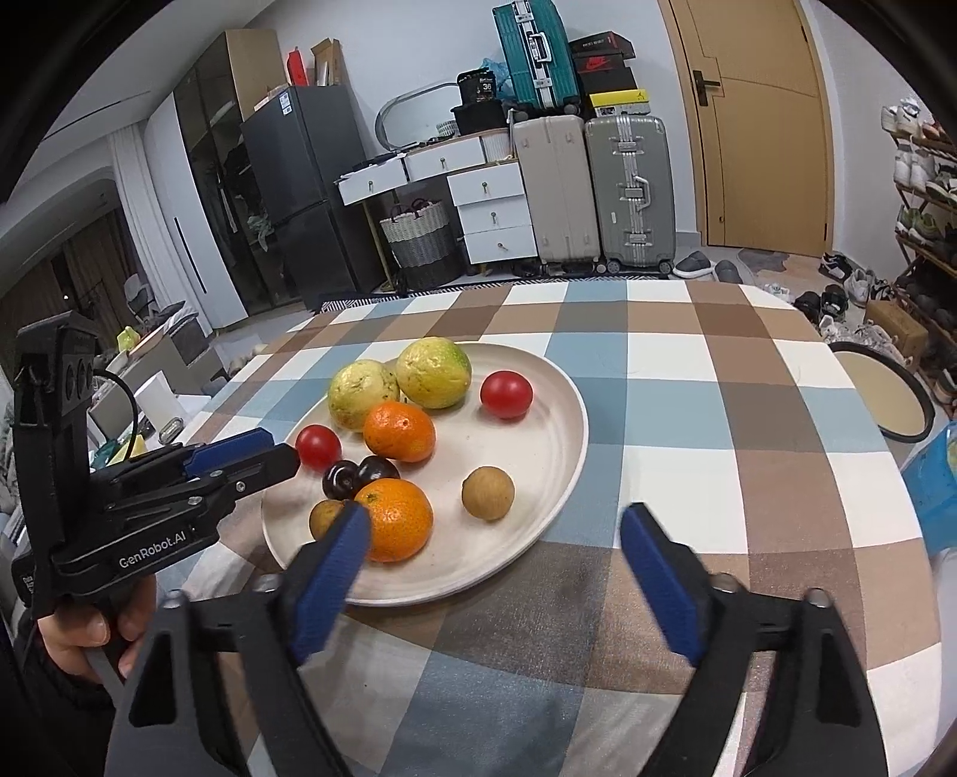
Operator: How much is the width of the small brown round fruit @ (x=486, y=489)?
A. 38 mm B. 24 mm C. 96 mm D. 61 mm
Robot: B.
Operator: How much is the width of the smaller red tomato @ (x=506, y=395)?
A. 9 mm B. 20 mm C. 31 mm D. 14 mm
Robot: C.
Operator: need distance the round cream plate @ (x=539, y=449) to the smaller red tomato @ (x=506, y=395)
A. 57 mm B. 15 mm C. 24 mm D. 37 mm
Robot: D.
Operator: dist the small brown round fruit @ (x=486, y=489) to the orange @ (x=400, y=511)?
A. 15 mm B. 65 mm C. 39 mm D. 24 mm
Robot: C.
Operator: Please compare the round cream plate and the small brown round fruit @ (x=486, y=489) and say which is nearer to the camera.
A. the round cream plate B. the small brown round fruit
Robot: B.
